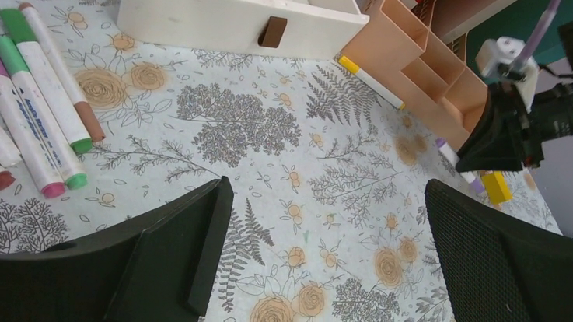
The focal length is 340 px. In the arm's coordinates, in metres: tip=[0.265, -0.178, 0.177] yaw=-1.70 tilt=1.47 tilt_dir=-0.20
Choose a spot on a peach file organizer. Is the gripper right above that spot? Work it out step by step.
Peach file organizer: pixel (396, 50)
Going straight down, the gripper lands at: (208, 257)
Offset right in the image ≈ 0.181 m
Offset up in the image ≈ 0.287 m
Image right, in the arm's axes = (cos(yaw), sin(yaw)) = (cos(-1.70), sin(-1.70)) = (-0.129, -0.992)
Image up, in the arm's axes = (-sin(yaw), cos(yaw)) = (0.992, -0.129)
Move = offset right · image right + offset up · image up = 0.181 · (-0.129, -0.992) + 0.287 · (0.992, -0.129) = (0.261, -0.217) m
Target = tip + move = (0.265, -0.178) + (0.261, -0.217) = (0.526, -0.395) m
Length of the move = √(0.261² + (-0.217)²) = 0.339 m
Lined up (within 0.02 m)? 0.339 ≥ 0.02, so no
